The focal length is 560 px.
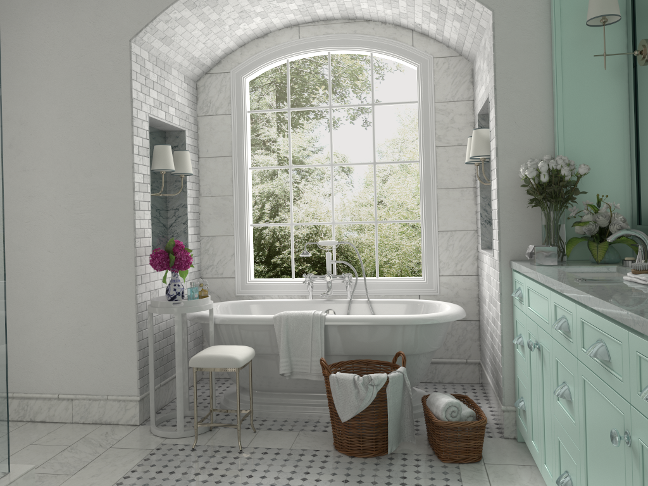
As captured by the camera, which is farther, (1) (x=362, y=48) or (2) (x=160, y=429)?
(1) (x=362, y=48)

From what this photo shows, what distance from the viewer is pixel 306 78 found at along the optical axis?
33.5ft

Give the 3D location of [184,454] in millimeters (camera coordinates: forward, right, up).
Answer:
(3477, -865, -1455)

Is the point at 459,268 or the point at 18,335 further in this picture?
the point at 459,268

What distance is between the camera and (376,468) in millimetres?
3205

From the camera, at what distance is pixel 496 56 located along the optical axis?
360 cm

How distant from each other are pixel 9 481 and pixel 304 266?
7.61 meters

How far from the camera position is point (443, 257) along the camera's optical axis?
4837 millimetres

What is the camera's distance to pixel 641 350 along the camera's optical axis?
1527mm

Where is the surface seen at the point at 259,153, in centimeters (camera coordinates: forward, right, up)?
(1036, -119, 122)

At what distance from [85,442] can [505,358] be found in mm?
2802

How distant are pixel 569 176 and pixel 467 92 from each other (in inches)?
71.2

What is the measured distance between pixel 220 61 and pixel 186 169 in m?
1.16

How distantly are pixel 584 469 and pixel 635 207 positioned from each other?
1.85 m

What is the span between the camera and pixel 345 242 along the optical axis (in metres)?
4.81

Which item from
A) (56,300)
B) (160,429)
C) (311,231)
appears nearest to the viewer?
(160,429)

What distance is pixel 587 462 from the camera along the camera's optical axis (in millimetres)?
2068

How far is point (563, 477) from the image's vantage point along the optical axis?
2334 millimetres

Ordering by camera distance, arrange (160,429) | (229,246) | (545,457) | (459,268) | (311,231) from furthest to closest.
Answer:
(311,231), (229,246), (459,268), (160,429), (545,457)

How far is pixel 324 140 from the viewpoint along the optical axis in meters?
10.2

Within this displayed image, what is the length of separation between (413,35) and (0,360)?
12.9 ft

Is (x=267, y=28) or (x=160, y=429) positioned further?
(x=267, y=28)

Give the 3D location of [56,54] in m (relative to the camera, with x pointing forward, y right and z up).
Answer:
(4.10, -1.96, 1.20)
